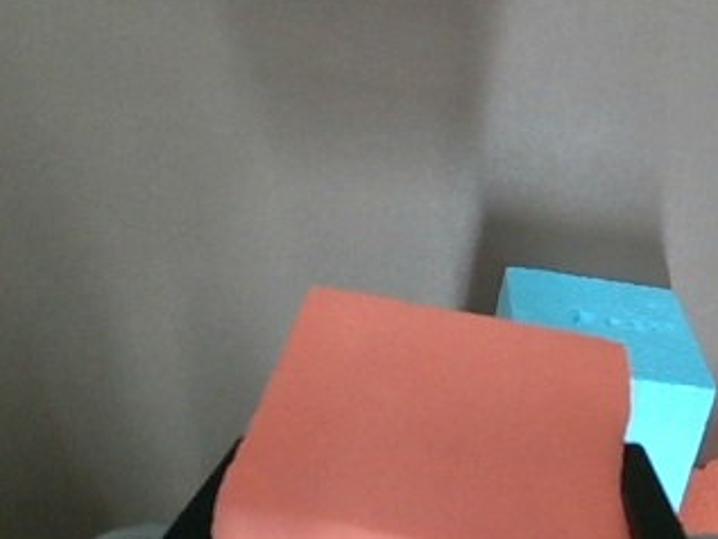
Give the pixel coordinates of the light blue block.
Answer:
(637, 349)

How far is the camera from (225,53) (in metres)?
0.27

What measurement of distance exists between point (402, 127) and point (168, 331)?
0.11 metres

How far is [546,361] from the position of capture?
0.15 m

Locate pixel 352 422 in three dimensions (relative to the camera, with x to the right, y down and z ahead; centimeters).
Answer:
(0.0, 2.3, 13.7)

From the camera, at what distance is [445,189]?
0.28 m

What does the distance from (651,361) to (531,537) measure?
0.481 feet

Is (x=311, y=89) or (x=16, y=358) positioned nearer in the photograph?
(x=311, y=89)

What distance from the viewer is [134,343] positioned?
0.32m

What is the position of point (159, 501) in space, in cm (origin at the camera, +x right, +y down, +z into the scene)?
(-7.2, 8.5, 35.1)

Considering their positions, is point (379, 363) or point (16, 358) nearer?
point (379, 363)

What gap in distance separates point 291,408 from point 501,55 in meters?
0.16

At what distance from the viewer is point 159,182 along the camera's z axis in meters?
0.29

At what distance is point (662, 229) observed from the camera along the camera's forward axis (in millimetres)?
283

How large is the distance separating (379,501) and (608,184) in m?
0.18

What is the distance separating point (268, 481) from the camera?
0.13 m

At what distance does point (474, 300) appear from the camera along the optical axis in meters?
0.30

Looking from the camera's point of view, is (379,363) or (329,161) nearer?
(379,363)
